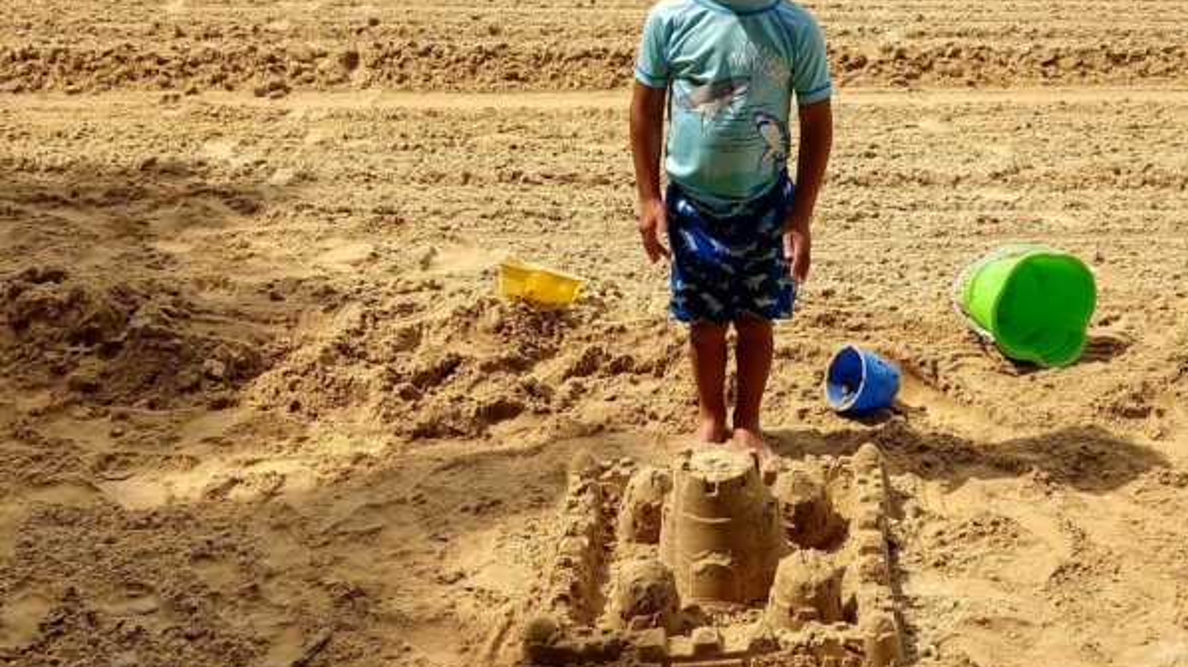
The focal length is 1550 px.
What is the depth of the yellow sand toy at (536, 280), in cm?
477.3
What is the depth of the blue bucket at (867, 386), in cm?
428.5
